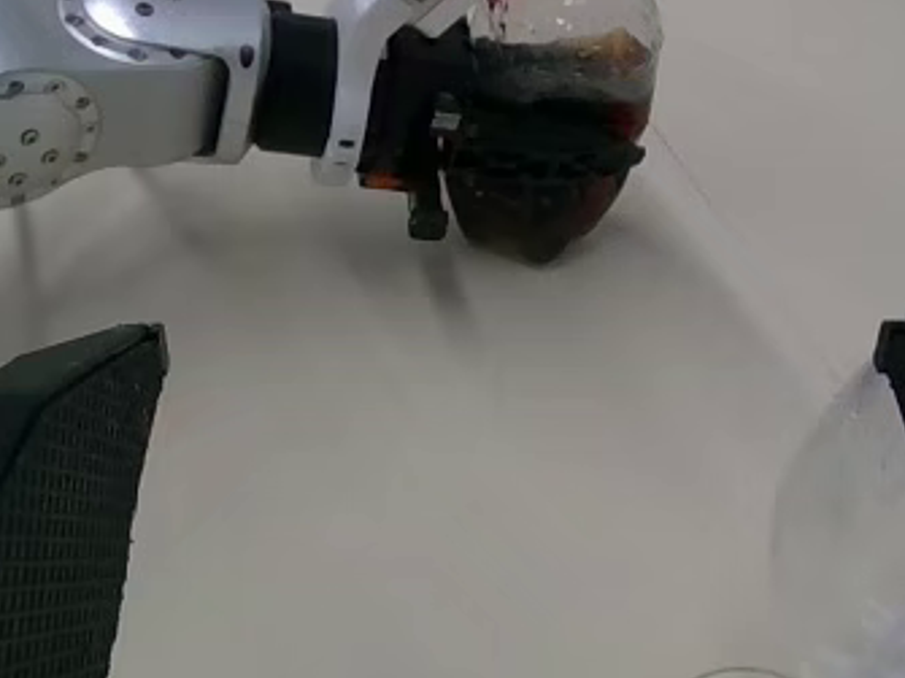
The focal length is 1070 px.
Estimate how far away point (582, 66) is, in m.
0.368
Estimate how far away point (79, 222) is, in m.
0.425
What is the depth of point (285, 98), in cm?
35.1
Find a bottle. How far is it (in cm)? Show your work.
Pixel: (565, 58)
Edge pixels: (474, 43), (654, 78)
Apparent span = sqrt((654 - 474)**2 + (78 - 43)**2) = 183 px
Physical span ~ 6.7 cm
Depth = focal length * physical span / apparent span = 1070 * 6.7 / 183 = 39.2 cm
